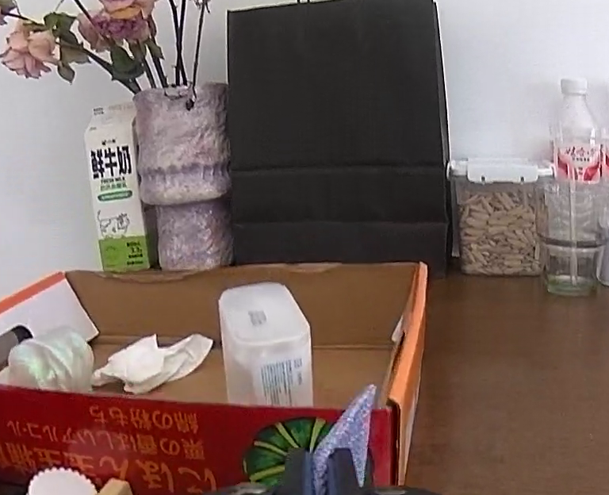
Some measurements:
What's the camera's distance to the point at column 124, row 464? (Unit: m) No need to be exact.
~0.27 m
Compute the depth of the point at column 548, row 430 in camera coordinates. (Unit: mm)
~322 mm
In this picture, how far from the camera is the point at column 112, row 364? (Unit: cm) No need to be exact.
~42 cm
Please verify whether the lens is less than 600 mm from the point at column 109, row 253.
no
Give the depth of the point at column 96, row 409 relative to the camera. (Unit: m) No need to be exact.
~0.26 m
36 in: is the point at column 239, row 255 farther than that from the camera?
no
